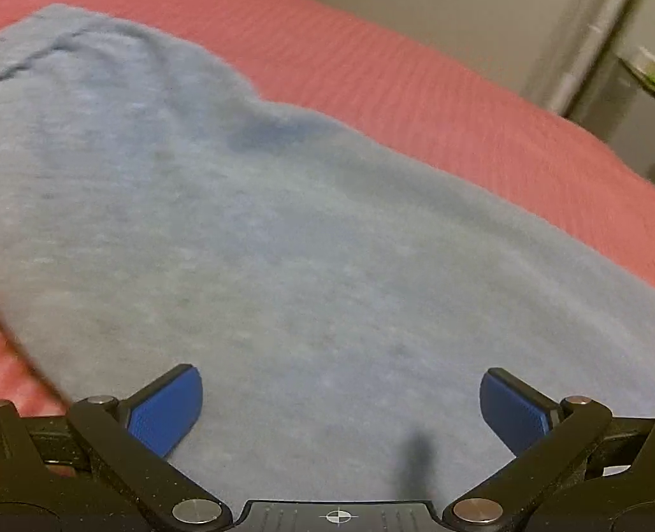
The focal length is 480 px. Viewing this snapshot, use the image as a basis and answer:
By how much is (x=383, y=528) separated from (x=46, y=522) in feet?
0.161

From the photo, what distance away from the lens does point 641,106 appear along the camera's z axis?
1.144 m

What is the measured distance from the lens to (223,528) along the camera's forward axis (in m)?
0.060

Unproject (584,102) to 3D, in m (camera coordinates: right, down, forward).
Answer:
(0.862, -0.550, 1.376)

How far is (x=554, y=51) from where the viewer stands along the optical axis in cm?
153.5

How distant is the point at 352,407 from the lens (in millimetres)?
168

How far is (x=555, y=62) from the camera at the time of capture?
60.96 inches

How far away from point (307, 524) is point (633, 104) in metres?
1.514

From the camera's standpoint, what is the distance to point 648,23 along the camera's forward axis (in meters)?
1.237

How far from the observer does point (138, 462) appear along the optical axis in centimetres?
7.3

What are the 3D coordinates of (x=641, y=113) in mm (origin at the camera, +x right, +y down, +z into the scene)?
(938, -455, 1157)

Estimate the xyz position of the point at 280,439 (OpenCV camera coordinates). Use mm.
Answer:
(-16, 58, 152)

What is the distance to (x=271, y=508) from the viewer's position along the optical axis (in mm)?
64

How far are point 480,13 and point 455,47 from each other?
0.567ft

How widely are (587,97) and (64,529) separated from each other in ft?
5.587

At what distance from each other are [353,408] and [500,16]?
70.43 inches

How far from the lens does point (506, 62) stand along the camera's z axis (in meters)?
1.623
